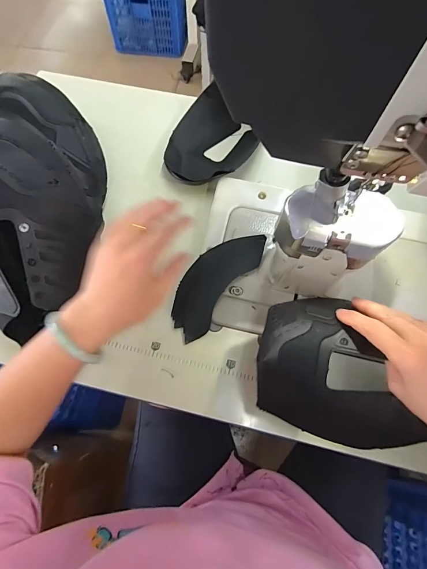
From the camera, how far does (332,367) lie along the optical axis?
0.415m

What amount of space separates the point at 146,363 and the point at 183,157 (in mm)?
340

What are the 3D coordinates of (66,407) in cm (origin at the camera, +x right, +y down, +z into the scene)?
(-31.4, 26.1, 69.1)

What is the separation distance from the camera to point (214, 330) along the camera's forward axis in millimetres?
428

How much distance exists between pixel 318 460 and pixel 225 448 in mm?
196

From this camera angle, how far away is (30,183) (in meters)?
0.337

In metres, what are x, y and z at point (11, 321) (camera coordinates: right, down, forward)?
(-0.230, 0.042, 0.370)

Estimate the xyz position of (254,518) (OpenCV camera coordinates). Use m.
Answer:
(0.053, 0.300, 0.416)

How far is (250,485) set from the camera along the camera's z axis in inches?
20.03

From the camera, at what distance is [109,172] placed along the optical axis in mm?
520

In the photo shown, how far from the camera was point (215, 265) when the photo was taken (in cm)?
44.0

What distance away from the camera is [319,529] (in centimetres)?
45.5

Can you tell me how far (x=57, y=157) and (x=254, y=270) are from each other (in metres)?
0.276

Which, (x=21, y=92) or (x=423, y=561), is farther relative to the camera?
(x=423, y=561)

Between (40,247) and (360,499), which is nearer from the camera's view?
(40,247)

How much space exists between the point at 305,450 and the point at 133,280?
0.492 meters

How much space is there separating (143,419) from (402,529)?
0.515 m

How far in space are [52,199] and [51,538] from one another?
31.3cm

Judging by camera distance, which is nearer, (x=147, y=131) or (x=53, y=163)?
(x=53, y=163)

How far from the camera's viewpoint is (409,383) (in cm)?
27.0

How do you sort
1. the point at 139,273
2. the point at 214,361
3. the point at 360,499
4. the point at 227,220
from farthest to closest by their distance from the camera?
the point at 360,499 → the point at 227,220 → the point at 214,361 → the point at 139,273

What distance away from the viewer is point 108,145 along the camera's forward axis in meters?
0.536

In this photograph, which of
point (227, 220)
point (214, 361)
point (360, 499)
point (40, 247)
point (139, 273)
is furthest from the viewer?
point (360, 499)
